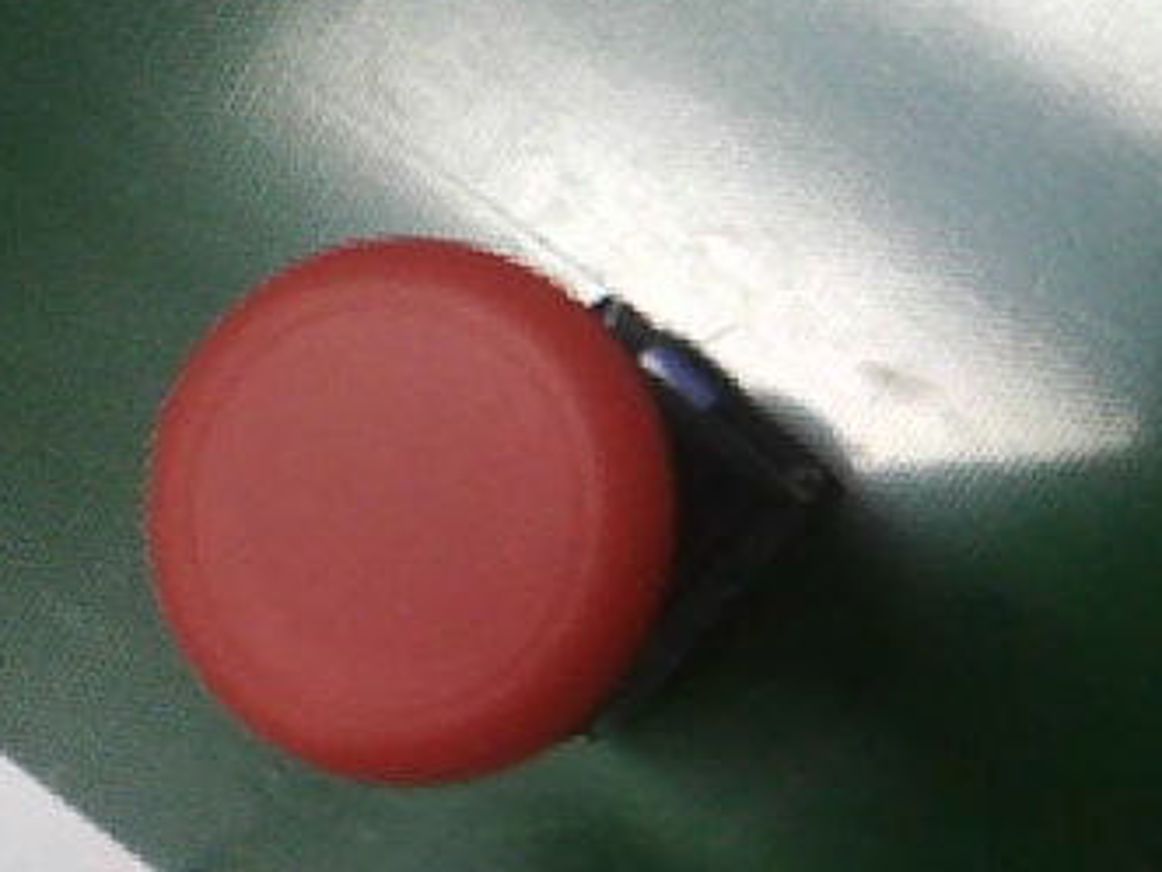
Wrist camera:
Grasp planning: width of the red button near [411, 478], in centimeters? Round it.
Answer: 3 centimeters.
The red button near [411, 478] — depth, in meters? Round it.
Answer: 0.10 meters.
